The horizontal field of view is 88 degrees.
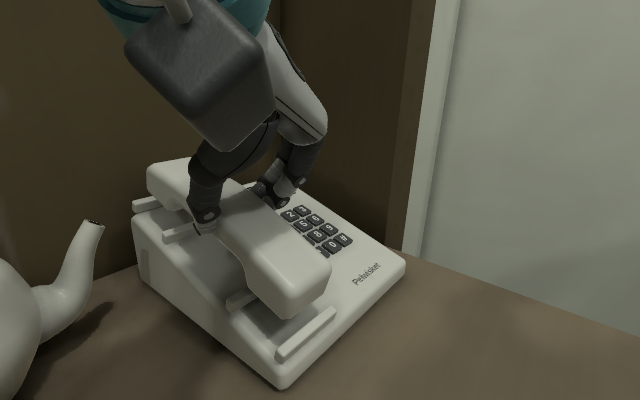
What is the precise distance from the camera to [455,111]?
1.024m

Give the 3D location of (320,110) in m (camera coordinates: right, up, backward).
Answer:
(0.000, 0.055, -0.201)

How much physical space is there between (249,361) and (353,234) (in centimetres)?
17.5

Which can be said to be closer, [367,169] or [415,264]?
[415,264]

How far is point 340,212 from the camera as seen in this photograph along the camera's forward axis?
44.9 centimetres

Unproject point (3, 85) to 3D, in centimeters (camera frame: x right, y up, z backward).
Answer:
(-23.4, 8.5, -24.3)

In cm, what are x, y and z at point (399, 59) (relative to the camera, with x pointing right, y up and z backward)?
(8.4, 14.8, -34.7)

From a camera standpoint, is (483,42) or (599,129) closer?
(599,129)

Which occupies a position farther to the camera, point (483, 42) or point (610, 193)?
point (483, 42)

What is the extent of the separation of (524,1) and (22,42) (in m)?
1.045

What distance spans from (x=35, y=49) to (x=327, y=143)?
0.294m

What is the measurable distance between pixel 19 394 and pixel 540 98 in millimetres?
1106

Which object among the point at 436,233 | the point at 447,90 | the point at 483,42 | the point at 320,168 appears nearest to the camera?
the point at 320,168

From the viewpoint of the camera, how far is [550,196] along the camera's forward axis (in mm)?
925

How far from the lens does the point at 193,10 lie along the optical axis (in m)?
0.053

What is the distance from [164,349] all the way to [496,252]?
1.057m

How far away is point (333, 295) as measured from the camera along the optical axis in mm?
277

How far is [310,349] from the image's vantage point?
23.1 cm

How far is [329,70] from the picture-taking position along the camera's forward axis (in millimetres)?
403

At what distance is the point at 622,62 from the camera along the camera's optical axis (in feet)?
2.526

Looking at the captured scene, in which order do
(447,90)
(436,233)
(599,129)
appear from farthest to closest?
(436,233) > (447,90) > (599,129)

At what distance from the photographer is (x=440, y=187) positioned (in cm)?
111.4

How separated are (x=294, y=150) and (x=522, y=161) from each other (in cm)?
93.5
